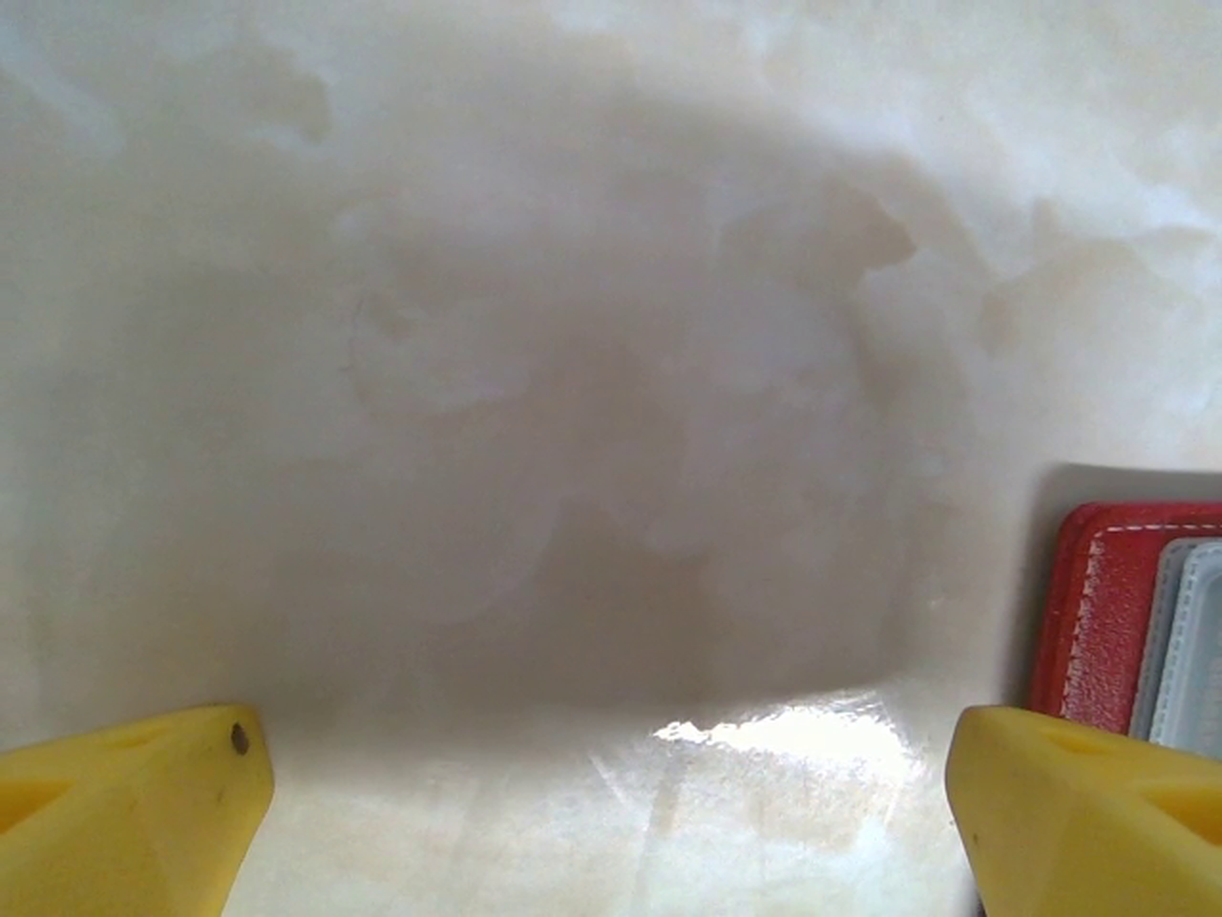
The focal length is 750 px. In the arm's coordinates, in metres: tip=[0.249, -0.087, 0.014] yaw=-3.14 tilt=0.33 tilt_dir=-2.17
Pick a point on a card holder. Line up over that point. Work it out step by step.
Card holder: pixel (1108, 612)
Spot straight below the gripper: (597, 719)
Offset right in the image ≈ 0.069 m
Offset up in the image ≈ 0.013 m
Image right, in the arm's axes = (cos(yaw), sin(yaw)) = (cos(-3.14), sin(-3.14)) = (-1.000, -0.002)
Image up, in the arm's axes = (-sin(yaw), cos(yaw)) = (0.002, -1.000)
Move = offset right × image right + offset up × image up = 0.069 × (-1.000, -0.002) + 0.013 × (0.002, -1.000) = (-0.069, -0.013) m
Target = tip + move = (0.249, -0.087) + (-0.069, -0.013) = (0.180, -0.100) m
Distance to move = √((-0.069)² + (-0.013)²) = 0.070 m
Already lined up (within 0.02 m)? 0.070 ≥ 0.02, so no
